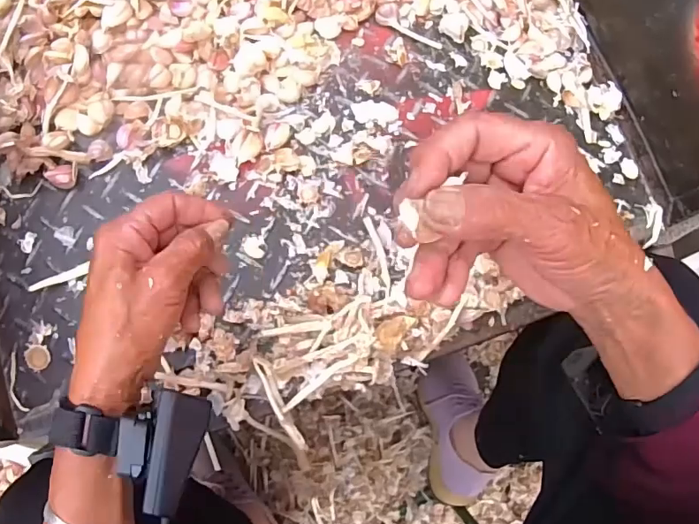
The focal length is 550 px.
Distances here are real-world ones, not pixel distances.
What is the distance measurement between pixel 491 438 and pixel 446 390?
152mm

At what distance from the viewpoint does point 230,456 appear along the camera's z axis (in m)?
0.727

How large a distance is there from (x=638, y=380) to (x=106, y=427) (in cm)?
29.3

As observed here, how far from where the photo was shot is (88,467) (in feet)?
0.843

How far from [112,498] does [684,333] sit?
32.8 centimetres

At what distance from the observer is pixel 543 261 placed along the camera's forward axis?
0.755 feet

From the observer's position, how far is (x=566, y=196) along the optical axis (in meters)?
0.232

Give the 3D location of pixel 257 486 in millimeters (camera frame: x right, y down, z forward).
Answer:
(-134, 318, 726)

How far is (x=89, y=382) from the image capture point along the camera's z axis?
263 millimetres

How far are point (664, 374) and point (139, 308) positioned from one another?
28.5 cm

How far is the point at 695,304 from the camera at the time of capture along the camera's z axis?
1.158 ft

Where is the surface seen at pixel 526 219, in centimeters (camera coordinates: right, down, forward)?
(7.3, -1.8, 21.7)

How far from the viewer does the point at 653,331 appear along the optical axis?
0.822ft

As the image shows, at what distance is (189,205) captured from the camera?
0.324 m

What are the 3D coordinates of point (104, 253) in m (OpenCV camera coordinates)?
(-0.137, -0.006, 0.284)

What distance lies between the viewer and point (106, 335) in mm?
270
